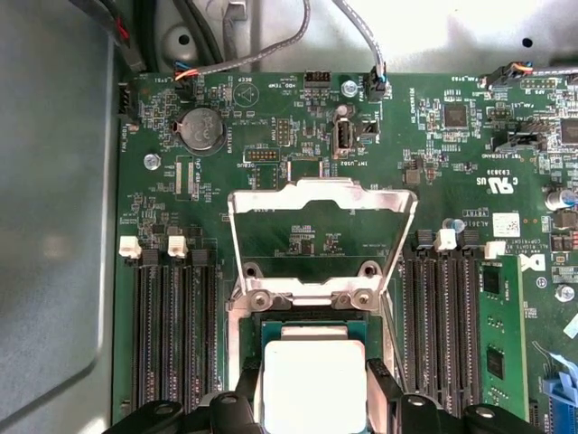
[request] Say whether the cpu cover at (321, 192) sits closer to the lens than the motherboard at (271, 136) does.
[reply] yes
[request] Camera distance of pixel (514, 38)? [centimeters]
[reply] 19.2 centimeters
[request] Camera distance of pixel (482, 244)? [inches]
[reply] 6.7 inches
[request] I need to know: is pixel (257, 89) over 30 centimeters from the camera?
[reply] no
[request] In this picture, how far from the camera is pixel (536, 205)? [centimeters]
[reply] 17.1 centimeters
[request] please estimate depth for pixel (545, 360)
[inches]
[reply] 6.5 inches
